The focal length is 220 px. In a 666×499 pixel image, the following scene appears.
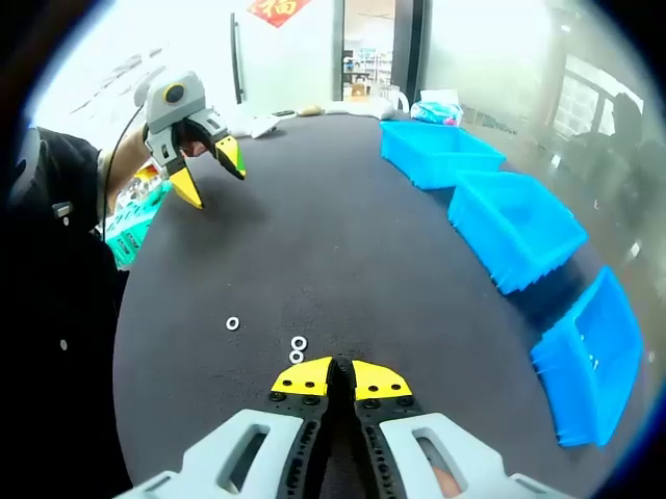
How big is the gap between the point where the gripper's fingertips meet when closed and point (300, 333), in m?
0.039

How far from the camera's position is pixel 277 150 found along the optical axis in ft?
1.068

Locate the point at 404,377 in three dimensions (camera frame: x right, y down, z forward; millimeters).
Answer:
(37, 74, 114)

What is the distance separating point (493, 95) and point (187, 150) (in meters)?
0.629

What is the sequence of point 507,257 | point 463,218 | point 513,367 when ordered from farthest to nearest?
1. point 463,218
2. point 507,257
3. point 513,367

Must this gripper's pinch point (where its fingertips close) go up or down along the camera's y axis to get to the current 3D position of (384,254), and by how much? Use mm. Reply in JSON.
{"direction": "up", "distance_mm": 57}

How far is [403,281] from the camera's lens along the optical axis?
16.1 cm

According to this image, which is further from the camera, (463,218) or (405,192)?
(405,192)

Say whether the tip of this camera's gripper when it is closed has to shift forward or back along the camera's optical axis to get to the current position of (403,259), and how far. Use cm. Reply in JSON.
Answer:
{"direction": "forward", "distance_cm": 4.8}

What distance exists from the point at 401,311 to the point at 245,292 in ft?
0.373

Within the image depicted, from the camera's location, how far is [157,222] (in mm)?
209

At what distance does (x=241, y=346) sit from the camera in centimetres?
12.4

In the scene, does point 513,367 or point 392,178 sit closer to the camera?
point 513,367

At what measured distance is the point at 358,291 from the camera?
0.155m

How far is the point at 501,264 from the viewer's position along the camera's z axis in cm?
14.7

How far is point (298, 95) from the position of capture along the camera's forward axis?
1277 millimetres

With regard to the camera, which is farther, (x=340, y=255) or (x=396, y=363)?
(x=340, y=255)

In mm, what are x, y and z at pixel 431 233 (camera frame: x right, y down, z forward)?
(84, -21, 196)

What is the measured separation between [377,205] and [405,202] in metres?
0.033

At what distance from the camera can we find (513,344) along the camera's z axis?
0.396 feet

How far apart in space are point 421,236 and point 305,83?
1.632m

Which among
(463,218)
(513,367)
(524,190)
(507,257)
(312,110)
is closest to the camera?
(513,367)

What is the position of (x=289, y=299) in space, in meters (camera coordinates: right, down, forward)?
(-0.037, 0.031, 0.149)

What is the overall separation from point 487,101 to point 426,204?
0.442m

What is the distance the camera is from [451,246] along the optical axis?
18.6 centimetres

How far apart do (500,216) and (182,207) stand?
0.345m

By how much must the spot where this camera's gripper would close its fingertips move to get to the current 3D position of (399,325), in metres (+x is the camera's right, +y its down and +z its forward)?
(0.026, -0.009, 0.010)
